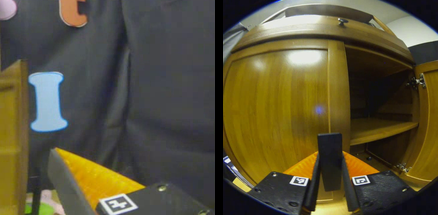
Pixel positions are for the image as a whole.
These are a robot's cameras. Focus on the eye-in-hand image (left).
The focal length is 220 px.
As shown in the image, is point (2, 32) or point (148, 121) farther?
point (148, 121)

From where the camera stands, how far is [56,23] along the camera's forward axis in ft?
3.183

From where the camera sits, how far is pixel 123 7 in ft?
3.866

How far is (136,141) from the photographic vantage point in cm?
113.8

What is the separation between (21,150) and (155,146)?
2.882ft

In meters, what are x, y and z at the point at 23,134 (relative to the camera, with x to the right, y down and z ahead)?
(-0.106, 0.042, 0.263)

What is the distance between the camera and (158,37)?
3.382 ft

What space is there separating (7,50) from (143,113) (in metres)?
0.754

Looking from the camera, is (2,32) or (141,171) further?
(141,171)

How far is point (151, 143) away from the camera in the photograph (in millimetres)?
1070

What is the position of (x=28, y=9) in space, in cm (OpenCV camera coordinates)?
(-35.2, -54.0, 89.4)

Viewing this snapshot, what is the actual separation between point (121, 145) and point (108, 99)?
0.301 m

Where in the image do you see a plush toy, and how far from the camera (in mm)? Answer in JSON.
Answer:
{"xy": [43, 208], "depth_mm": 670}

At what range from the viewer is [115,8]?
116.2 centimetres

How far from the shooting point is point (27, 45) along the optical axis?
891 mm

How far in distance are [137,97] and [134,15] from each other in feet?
1.628

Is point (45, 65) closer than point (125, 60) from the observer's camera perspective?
Yes

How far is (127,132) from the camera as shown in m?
1.181
